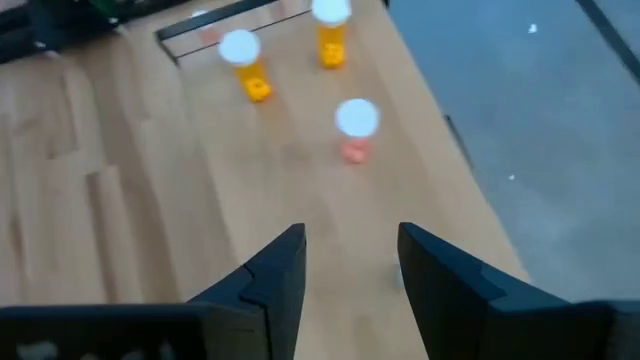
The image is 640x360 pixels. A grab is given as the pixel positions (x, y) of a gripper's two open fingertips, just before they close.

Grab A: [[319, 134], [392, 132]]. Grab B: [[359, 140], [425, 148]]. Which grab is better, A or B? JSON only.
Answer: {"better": "A", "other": "finger_hits_object"}

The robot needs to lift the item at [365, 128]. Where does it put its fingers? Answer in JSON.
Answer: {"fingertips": [[324, 132], [388, 138]]}

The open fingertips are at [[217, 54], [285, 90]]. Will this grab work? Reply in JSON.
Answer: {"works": true}

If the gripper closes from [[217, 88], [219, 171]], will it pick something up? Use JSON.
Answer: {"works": false, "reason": "misses"}

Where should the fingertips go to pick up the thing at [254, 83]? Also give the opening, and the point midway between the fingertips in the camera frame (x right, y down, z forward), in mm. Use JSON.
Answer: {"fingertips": [[222, 83], [278, 58]], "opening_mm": 48, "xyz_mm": [-59, -85, 250]}

